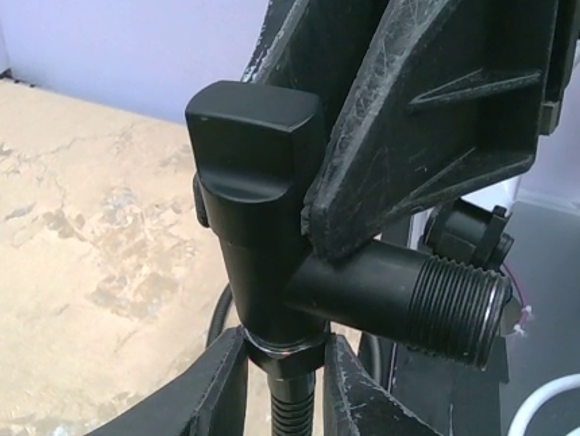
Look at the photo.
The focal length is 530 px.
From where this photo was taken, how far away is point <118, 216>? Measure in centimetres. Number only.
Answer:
68
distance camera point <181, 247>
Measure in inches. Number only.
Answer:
26
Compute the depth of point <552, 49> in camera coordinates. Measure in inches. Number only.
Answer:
6
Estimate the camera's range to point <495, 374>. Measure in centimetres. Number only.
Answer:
55
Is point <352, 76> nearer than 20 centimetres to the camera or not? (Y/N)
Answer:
Y
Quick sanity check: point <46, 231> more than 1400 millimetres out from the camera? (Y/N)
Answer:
N
